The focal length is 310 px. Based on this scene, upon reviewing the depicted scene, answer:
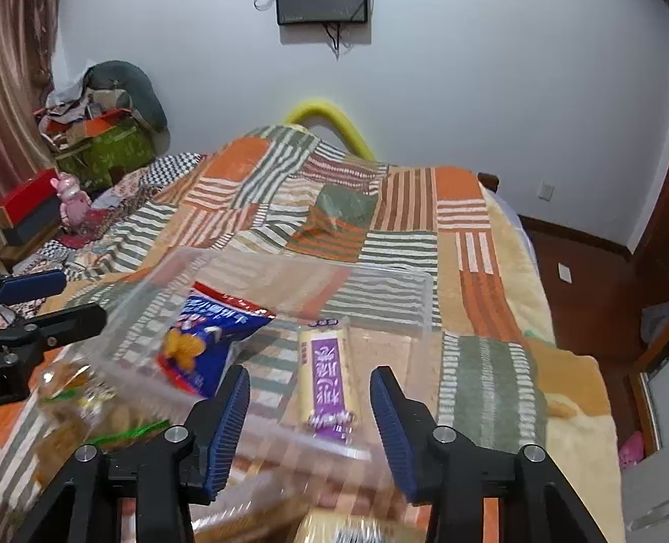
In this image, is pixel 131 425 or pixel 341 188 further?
pixel 341 188

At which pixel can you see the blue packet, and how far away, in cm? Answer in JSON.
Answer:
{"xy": [210, 338], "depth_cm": 23.0}

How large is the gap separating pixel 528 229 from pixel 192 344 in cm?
185.3

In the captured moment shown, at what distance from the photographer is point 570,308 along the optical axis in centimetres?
111.2

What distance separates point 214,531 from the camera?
0.359 feet

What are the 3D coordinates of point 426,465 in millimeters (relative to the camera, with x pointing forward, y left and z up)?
(65, -24, -48)

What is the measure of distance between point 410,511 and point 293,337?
187 mm

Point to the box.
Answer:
[382,287]

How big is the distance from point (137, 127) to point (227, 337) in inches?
67.62

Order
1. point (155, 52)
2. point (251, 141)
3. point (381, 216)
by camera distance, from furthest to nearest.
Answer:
point (155, 52) > point (251, 141) > point (381, 216)

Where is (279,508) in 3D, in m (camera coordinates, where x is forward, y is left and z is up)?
(0.132, 0.027, -0.127)

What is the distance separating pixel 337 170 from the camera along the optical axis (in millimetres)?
745

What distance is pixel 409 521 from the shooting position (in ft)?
0.502

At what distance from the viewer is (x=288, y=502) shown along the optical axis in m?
0.137

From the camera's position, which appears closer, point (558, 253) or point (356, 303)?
point (356, 303)

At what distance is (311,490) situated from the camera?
17.5cm

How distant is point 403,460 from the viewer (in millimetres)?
70

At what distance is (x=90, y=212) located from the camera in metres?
0.846

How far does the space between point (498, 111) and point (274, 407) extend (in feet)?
5.188

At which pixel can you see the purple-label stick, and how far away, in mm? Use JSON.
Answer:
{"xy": [327, 374], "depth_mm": 228}
